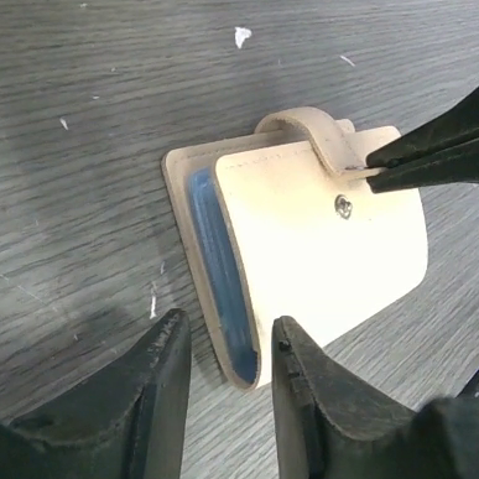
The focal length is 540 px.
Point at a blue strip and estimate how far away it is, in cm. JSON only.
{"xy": [209, 225], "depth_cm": 16.8}
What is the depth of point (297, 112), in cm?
18.6
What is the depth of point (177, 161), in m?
0.169
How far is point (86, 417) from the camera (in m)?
0.077
